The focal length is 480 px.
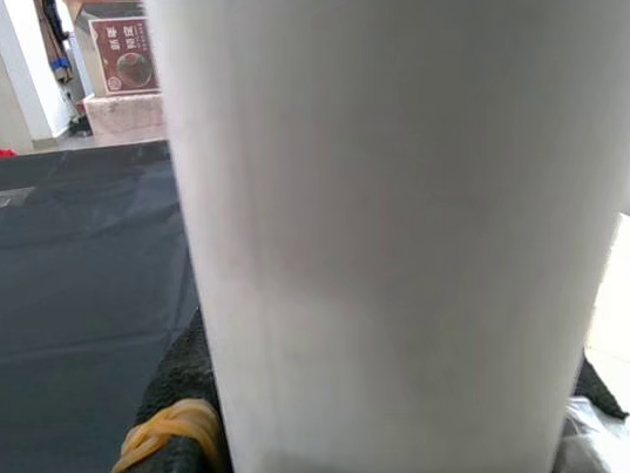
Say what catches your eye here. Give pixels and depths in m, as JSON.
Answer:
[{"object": "leg", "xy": [406, 213], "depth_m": 0.047}]

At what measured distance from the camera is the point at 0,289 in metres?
0.425

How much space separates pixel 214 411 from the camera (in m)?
0.069

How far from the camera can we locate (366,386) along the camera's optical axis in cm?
5.7

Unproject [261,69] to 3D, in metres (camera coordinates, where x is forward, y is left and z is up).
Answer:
(0.044, 0.005, 0.016)

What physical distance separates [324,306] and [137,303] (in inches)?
14.99

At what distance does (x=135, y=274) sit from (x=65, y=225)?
0.156 metres

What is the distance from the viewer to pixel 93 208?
0.571 meters

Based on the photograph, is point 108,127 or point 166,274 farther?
point 108,127

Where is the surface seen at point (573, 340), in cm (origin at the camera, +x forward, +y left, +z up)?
(5.9, -3.2, -1.3)

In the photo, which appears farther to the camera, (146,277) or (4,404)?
(146,277)

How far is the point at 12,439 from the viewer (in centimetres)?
28.5

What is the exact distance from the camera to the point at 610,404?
72 mm

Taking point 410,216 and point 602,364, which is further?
point 602,364

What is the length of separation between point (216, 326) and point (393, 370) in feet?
0.080

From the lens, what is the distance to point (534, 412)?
0.061m

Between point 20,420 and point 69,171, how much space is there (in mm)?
487

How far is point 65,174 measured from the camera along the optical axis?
69.3 centimetres
